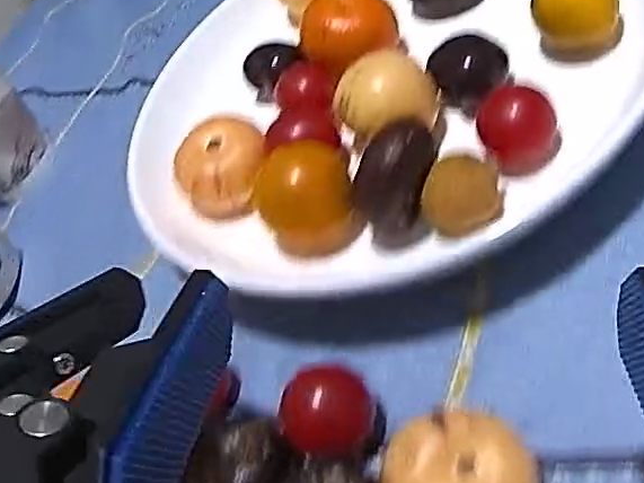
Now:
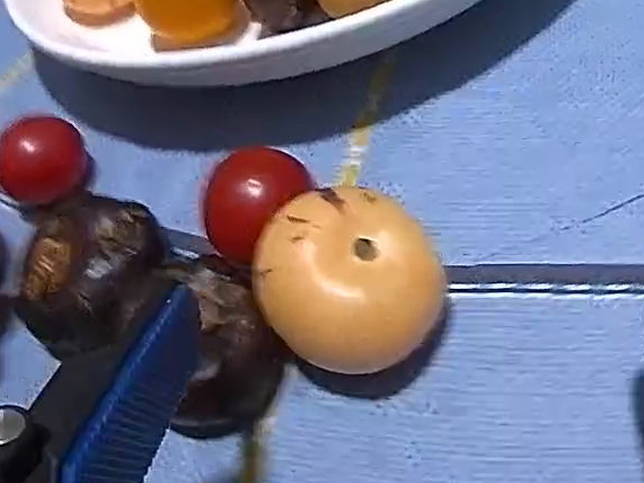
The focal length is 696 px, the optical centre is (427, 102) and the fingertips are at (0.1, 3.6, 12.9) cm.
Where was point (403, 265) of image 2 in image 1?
[504, 471]
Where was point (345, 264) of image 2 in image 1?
[455, 474]
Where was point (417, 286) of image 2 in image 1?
out of view
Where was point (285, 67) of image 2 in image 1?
[399, 281]
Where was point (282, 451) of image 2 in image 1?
out of view
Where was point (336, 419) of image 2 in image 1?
out of view
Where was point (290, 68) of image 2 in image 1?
[404, 282]
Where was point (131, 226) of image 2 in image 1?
[265, 433]
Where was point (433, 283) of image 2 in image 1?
out of view
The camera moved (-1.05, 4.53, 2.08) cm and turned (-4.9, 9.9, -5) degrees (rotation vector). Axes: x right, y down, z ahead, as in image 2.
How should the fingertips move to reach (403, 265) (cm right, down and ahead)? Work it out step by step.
Match in image 1: (504, 471)
Lens distortion: too large to triangulate
Estimated depth ~ 14.0 cm
Right of the camera = (x - centre x) * depth / focal length = (403 - 427) * 14.0 / 696 = -0.5 cm
Down from the camera = (y - centre y) * depth / focal length = (265 - 102) * 14.0 / 696 = 3.3 cm
Offset = (right, down, depth) - fingertips = (-0.5, 3.3, 14.0) - (0.1, 3.6, 12.9) = (-0.6, -0.3, 1.1) cm
Between the fingers? maybe
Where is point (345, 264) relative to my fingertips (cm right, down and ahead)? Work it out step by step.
Match in image 1: (455, 474)
Lens distortion: too large to triangulate
Estimated depth ~ 13.7 cm
Right of the camera = (x - centre x) * depth / focal length = (345 - 427) * 13.7 / 696 = -1.6 cm
Down from the camera = (y - centre y) * depth / focal length = (264 - 102) * 13.7 / 696 = 3.2 cm
Offset = (right, down, depth) - fingertips = (-1.6, 3.2, 13.7) - (0.1, 3.6, 12.9) = (-1.7, -0.4, 0.8) cm
Between the fingers? maybe
